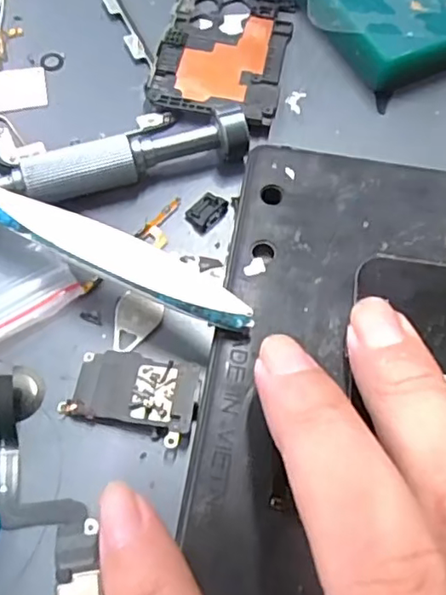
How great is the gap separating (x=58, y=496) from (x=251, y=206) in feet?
0.315

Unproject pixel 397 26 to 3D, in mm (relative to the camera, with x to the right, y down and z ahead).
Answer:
(62, -96, 209)

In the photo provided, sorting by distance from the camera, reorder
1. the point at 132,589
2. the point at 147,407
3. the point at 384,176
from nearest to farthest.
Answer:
the point at 132,589, the point at 147,407, the point at 384,176

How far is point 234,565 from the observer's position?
0.134 meters

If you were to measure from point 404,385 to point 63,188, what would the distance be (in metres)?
0.117

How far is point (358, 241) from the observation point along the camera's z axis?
6.72 inches

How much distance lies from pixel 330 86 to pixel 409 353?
0.395 feet

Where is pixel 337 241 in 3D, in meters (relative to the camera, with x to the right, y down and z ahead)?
(0.033, -0.016, 0.170)

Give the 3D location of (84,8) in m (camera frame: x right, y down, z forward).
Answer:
(-0.056, -0.117, 0.232)

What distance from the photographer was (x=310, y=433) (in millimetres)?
109

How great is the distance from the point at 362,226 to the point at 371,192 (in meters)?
0.013

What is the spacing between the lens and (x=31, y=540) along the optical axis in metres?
0.147

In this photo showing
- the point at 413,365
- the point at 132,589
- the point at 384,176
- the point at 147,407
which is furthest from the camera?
the point at 384,176

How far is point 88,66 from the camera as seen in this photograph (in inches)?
8.65

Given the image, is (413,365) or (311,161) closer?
(413,365)

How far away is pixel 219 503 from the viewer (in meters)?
0.141

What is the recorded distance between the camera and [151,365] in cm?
16.4

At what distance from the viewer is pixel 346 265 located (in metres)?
0.167

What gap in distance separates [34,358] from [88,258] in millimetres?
34

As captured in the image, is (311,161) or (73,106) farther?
(73,106)

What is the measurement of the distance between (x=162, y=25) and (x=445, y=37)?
10.6 centimetres

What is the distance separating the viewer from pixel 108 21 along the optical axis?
228 mm

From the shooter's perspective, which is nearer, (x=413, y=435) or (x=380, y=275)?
(x=413, y=435)
